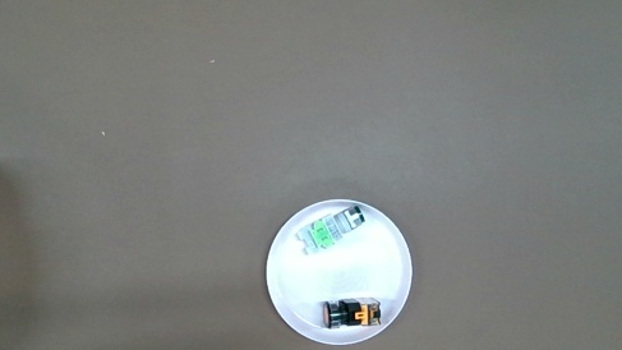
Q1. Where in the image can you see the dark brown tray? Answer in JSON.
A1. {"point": null}

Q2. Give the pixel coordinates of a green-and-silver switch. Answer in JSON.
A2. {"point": [331, 231]}

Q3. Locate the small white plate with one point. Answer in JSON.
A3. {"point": [388, 259]}

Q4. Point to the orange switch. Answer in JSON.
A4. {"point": [350, 312]}

